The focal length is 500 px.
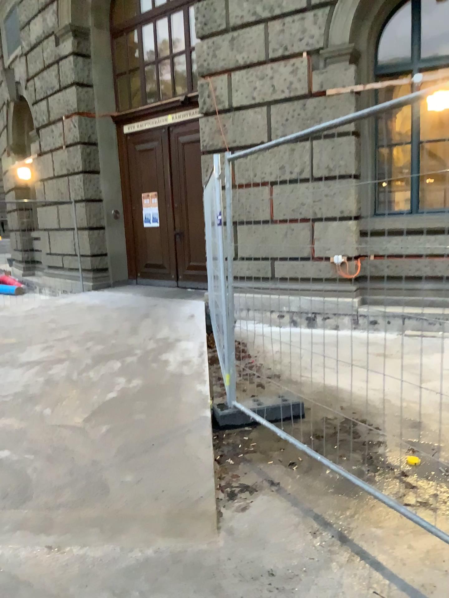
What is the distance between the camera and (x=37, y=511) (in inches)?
100

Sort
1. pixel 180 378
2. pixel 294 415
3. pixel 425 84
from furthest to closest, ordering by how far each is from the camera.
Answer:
pixel 180 378, pixel 294 415, pixel 425 84

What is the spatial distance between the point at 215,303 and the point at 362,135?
1.80m

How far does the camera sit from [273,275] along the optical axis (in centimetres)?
308

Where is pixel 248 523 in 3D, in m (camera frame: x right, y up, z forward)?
(0.12, -1.14, 2.44)

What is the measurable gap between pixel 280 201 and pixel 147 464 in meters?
1.77

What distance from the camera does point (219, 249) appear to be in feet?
11.8

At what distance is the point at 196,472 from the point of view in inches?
114

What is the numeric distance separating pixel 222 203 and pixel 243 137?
19.3 inches

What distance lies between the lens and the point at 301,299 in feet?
9.38

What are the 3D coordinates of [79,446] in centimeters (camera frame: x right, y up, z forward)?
(-93, -100, 321)

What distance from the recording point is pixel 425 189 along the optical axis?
202 cm

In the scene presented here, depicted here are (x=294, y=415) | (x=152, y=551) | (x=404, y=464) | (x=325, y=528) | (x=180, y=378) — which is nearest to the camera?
(x=152, y=551)

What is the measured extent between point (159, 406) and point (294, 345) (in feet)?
4.51

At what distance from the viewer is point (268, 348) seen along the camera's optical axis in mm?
3209

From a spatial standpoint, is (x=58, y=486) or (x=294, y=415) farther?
(x=294, y=415)

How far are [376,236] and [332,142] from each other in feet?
1.79

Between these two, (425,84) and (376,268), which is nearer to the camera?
(425,84)

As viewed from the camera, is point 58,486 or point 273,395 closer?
point 58,486

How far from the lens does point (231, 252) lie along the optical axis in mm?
3541

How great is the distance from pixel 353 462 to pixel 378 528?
1.51 feet

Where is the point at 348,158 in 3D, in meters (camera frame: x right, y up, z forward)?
(0.60, 0.64, 2.38)

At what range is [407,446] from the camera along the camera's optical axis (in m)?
3.19
